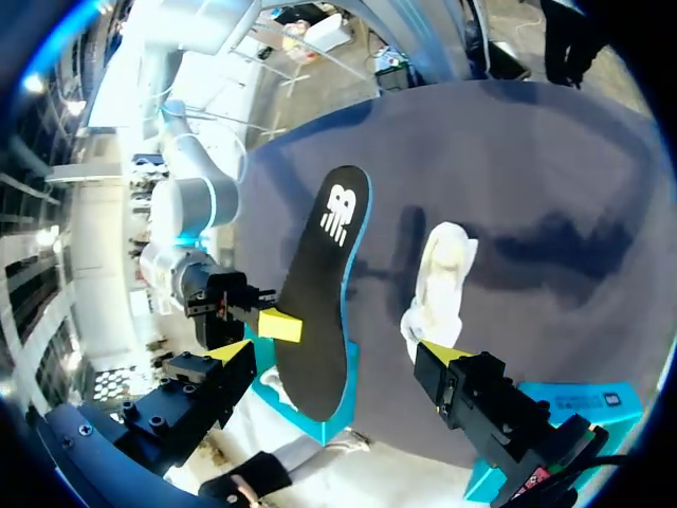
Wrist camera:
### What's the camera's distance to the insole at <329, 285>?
~18.3 cm

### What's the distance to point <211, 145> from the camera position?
~272.2 cm

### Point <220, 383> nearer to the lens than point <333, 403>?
yes

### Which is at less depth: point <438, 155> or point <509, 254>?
point <509, 254>

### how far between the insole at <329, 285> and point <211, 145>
~364.2 cm

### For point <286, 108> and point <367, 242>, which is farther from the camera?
point <286, 108>

